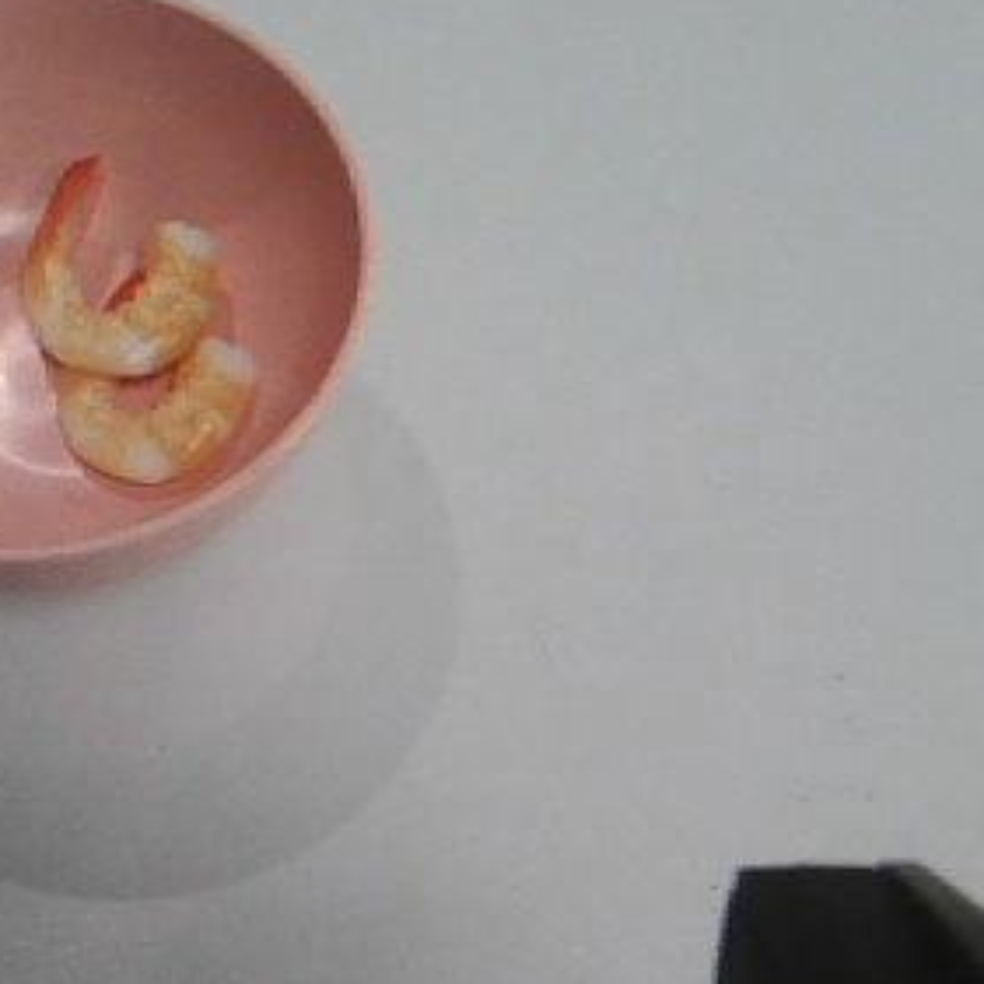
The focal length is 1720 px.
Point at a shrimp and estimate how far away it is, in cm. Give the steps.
Position in the image: (145, 446)
Endpoints: (68, 439), (251, 393)
Apparent span = sqrt((251 - 68)^2 + (439 - 393)^2) = 189 px
Actual span ≈ 4.0 cm
Distance = focal length * actual span / apparent span = 1720 * 4.0 / 189 = 36.4 cm
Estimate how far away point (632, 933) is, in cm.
33.7
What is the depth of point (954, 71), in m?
0.429
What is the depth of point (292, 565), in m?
0.369
